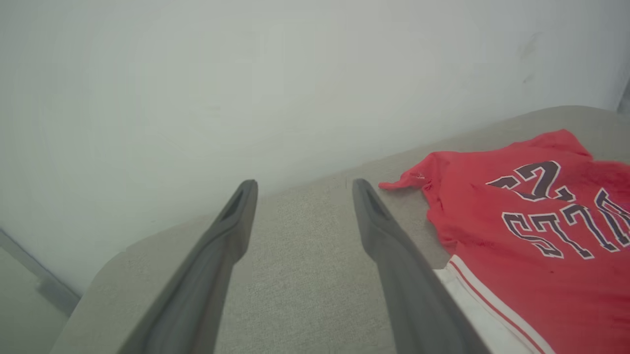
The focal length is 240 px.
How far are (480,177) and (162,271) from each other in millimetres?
504

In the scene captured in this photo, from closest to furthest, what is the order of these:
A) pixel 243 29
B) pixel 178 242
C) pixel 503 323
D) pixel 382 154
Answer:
pixel 503 323
pixel 178 242
pixel 243 29
pixel 382 154

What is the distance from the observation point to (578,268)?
231 millimetres

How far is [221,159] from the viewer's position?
588 mm

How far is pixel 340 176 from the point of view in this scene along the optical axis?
0.494 meters

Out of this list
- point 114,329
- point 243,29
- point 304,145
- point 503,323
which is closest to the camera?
point 503,323

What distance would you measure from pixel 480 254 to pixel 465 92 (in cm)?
55.1

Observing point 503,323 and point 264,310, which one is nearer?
point 503,323

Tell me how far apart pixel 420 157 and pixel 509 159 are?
0.147 meters

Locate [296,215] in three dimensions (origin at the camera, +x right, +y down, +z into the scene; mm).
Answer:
(-30, 79, 408)

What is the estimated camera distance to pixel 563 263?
0.238 metres

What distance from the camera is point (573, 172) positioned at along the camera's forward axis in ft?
1.005

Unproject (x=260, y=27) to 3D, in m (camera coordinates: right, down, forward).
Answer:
(-0.107, -0.287, 0.481)

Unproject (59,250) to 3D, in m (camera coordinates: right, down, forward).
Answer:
(-0.681, 0.218, 0.610)

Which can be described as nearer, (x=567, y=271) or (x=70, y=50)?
(x=567, y=271)

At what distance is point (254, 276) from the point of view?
316 millimetres

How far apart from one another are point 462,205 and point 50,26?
74.2 centimetres

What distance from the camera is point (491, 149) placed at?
448 millimetres

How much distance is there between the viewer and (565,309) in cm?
20.8

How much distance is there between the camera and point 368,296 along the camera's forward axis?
0.261 m

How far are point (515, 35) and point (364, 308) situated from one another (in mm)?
780

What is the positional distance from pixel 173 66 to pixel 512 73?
86.7 cm

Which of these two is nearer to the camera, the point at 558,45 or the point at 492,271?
the point at 492,271
